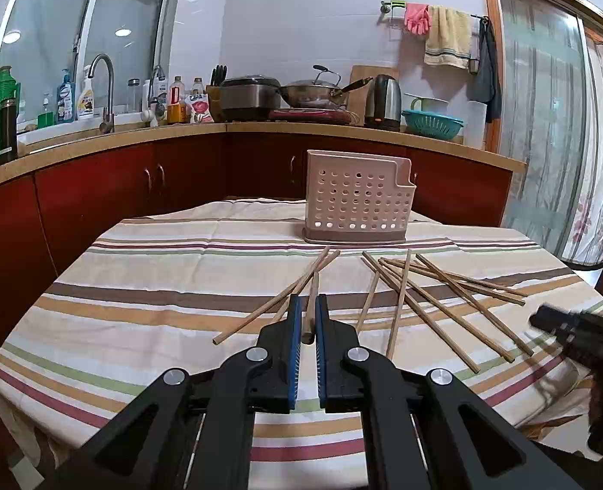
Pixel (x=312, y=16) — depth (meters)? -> 1.128
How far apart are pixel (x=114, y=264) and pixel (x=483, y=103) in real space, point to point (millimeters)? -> 1450
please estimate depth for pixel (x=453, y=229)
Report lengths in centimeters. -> 53.7
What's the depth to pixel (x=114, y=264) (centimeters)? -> 33.9
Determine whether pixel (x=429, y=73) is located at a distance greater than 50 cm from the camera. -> Yes.
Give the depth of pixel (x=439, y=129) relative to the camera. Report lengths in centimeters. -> 92.6
